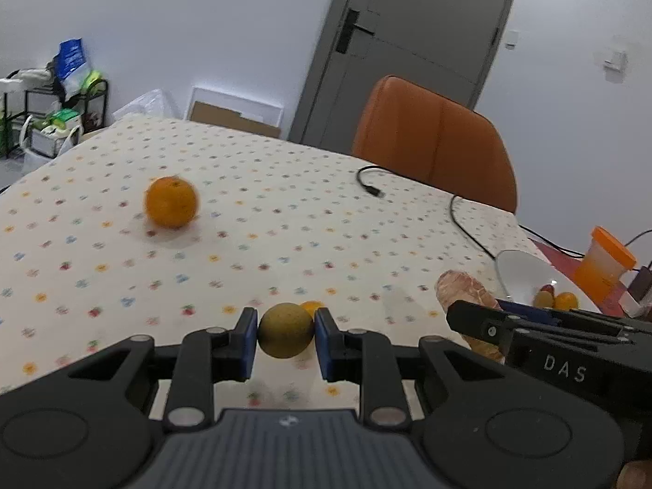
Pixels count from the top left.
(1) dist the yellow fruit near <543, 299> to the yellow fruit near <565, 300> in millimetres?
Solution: 29
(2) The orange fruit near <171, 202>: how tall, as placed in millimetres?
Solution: 34
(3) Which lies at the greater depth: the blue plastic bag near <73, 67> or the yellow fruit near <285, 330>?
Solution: blue plastic bag
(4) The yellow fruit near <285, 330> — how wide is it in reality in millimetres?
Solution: 22
